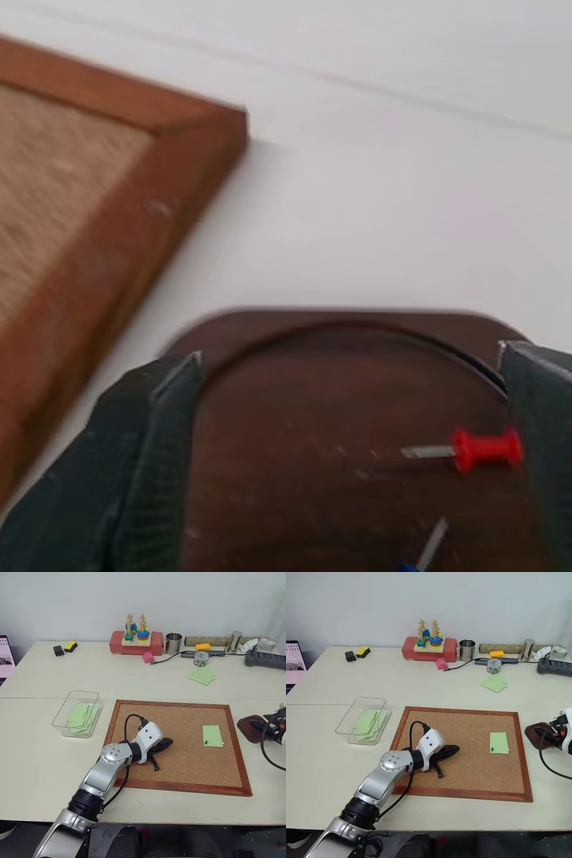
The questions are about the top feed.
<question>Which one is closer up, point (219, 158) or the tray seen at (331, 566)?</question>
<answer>The tray seen at (331, 566) is nearer.</answer>
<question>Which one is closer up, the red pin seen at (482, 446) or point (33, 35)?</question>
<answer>The red pin seen at (482, 446) is nearer.</answer>
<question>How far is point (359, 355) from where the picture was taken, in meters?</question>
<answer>Roughly 0.150 m.</answer>
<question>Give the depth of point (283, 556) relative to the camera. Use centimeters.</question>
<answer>It's about 12.5 cm away.</answer>
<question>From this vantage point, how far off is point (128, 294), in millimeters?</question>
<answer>156 mm, roughly.</answer>
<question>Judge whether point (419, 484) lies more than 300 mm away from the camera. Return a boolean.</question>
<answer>false</answer>
